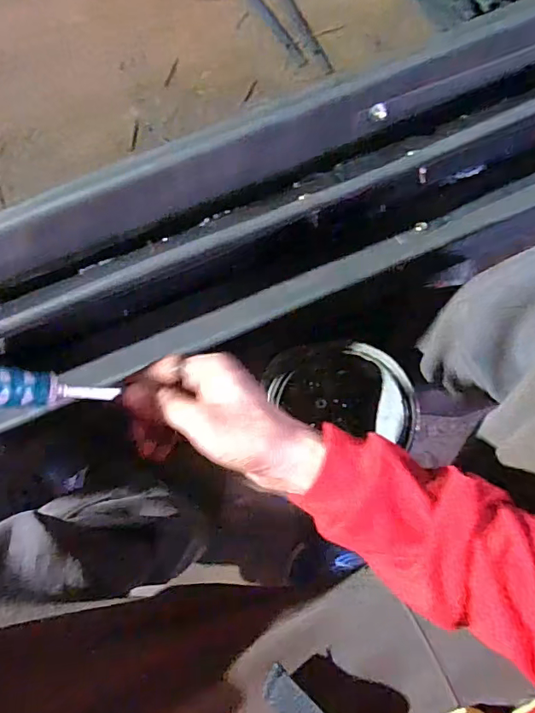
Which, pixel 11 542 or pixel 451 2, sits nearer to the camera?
pixel 11 542

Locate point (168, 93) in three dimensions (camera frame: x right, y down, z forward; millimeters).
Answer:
(-152, -399, 736)

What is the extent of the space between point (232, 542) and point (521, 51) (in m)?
0.652

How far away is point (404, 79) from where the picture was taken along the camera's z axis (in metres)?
0.451

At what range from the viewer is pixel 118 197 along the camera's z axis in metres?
0.437

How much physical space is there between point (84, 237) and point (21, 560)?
0.936 feet

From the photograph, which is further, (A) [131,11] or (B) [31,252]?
(A) [131,11]

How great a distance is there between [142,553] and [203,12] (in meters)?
0.769

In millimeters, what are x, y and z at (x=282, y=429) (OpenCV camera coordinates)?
(8, 46, 309)

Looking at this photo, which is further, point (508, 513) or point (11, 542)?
point (11, 542)

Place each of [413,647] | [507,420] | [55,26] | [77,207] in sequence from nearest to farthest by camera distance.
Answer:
[413,647]
[507,420]
[77,207]
[55,26]

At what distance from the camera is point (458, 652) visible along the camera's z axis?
1.110 feet

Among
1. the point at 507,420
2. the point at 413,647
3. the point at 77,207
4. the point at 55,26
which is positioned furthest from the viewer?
the point at 55,26

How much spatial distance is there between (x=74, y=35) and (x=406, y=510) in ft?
2.673

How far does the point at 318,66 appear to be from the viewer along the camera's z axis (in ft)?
2.455

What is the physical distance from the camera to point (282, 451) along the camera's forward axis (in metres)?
0.309

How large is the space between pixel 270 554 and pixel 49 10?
870mm

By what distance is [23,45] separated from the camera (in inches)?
28.43

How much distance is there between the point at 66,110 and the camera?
0.730 metres

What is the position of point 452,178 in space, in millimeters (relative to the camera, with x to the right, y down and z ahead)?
(187, -182, 519)

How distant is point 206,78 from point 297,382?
479 mm

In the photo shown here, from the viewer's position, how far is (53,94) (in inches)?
28.63

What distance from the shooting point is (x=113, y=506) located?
1.790 feet
